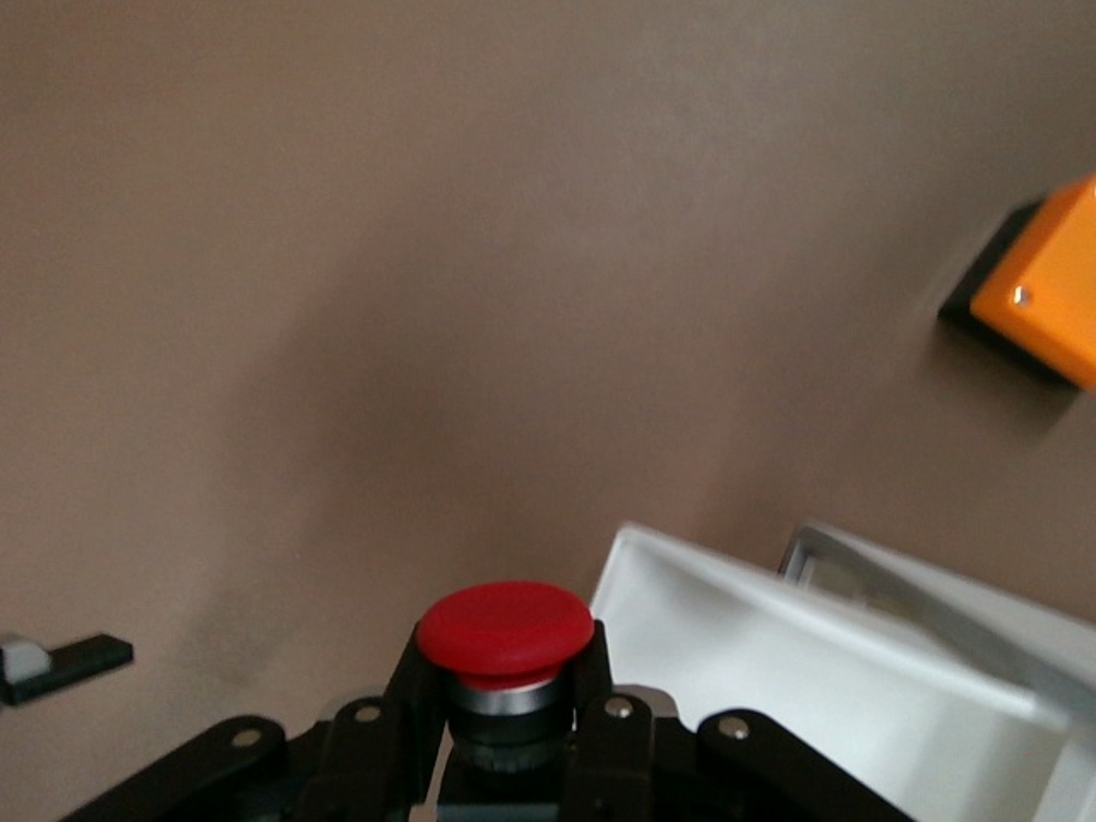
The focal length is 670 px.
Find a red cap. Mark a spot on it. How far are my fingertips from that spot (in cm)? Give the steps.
Where the fingertips would meet: pixel (508, 655), depth ≈ 16.4 cm
Red cap: pixel (504, 634), depth ≈ 13.3 cm
Forward = object depth - fingertip depth = 13.3 - 16.4 = -3.1 cm
Right of the fingertips ≈ 0.1 cm
Down from the fingertips ≈ -1.5 cm
Total distance = √(forward² + right² + down²) = √((-3.1)² + 0.1² + (-1.5)²) = 3.4 cm
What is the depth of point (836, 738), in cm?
23.6
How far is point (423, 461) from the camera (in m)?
0.390
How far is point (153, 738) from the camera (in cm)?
41.6
